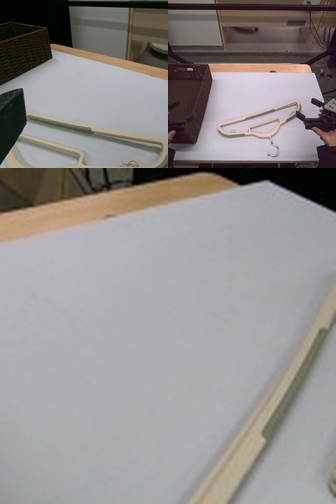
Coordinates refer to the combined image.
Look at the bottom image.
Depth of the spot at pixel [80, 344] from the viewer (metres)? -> ~0.415 m
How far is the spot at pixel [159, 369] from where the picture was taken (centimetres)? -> ~41.3 cm
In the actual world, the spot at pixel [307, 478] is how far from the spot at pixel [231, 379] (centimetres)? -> ~9.1 cm
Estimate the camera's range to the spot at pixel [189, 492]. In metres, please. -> ~0.328 m
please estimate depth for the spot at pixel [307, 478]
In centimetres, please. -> ~36.1 cm
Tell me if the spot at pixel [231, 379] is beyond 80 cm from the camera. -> no
